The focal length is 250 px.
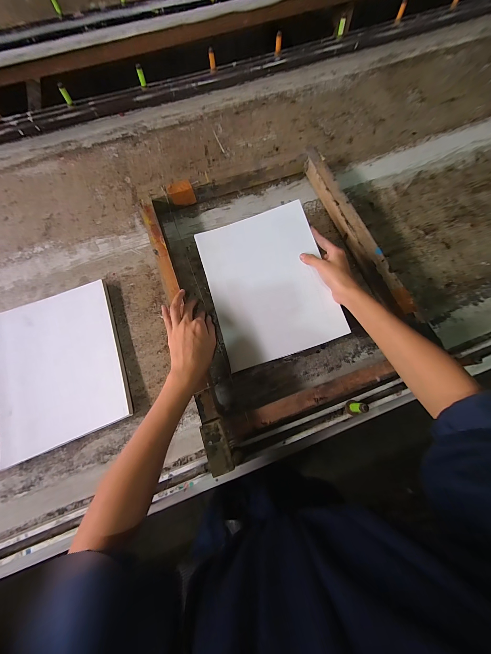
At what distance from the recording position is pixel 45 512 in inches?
14.93

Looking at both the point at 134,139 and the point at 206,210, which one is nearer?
the point at 206,210

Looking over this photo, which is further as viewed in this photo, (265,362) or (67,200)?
(67,200)

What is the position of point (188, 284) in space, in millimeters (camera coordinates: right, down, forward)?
(-113, -85, 493)

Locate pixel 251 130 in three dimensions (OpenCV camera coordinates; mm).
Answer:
(16, -506, 627)

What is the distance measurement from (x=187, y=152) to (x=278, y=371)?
57.7 cm

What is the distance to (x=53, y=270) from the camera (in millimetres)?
506

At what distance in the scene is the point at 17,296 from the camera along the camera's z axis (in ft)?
1.61

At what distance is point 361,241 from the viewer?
468mm

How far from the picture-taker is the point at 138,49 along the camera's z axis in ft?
2.60

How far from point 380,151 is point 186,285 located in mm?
574

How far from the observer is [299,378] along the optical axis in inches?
17.30

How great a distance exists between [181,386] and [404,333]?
312 mm

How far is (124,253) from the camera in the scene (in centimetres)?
52.0

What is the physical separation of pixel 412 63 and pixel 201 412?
3.540 ft

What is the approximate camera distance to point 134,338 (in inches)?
18.16

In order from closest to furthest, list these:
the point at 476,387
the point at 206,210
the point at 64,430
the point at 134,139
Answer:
the point at 476,387 → the point at 64,430 → the point at 206,210 → the point at 134,139

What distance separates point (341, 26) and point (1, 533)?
1333mm

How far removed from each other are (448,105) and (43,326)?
43.45 inches

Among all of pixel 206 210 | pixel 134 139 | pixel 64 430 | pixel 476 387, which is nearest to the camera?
pixel 476 387

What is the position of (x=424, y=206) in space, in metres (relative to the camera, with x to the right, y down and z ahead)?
(0.396, -0.268, 0.549)

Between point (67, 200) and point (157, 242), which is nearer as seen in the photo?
point (157, 242)

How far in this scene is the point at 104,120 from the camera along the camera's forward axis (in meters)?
0.64
